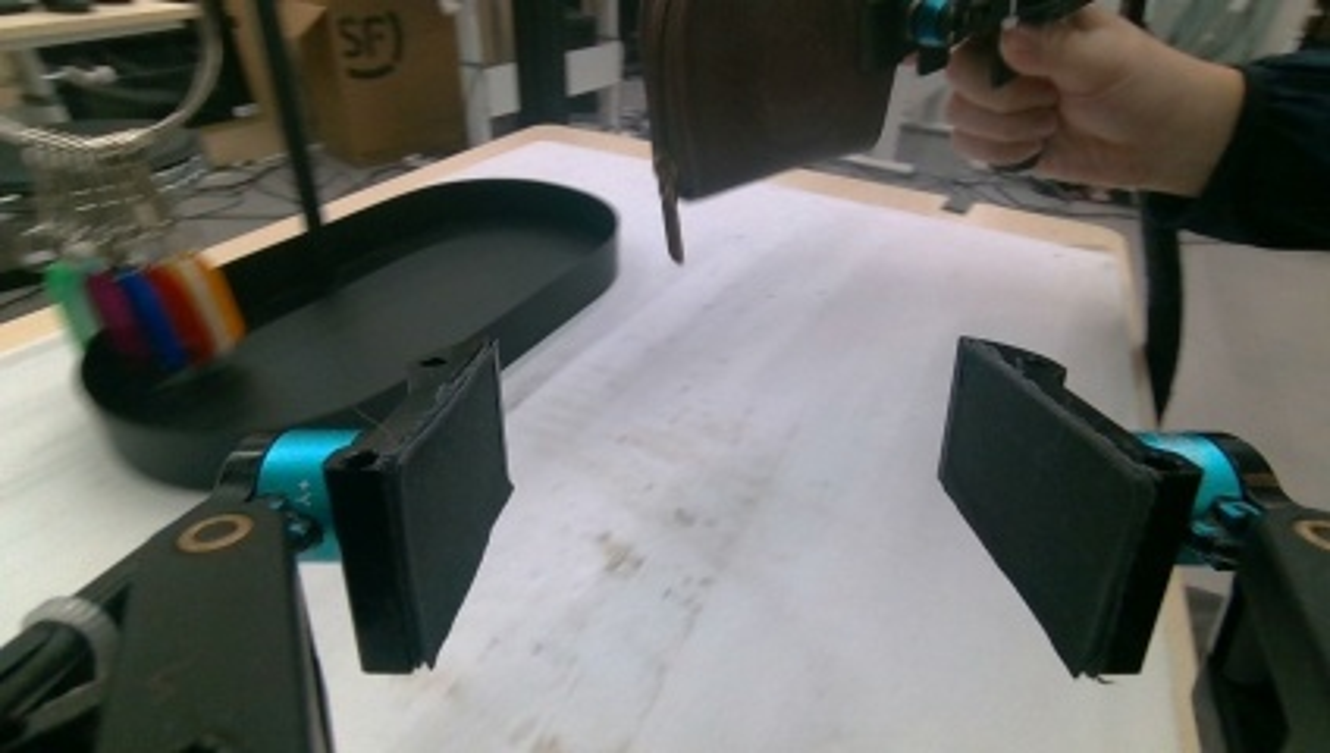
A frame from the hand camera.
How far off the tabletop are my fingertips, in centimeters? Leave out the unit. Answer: 12.2
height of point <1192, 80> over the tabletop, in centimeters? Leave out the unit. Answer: 13.8
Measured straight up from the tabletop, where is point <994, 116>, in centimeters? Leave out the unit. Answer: 11.9
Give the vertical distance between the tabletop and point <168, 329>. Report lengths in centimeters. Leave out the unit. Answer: 3.4
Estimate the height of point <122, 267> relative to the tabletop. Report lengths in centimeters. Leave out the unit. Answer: 6.3
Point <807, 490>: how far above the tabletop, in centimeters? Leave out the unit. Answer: 0.0
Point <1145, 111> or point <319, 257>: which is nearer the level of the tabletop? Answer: point <319, 257>
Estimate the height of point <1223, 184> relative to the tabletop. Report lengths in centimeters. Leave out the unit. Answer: 9.2
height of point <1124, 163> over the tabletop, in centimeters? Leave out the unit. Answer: 9.9
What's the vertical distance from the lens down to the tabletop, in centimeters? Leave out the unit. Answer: 19.2
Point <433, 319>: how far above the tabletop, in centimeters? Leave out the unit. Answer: 0.0
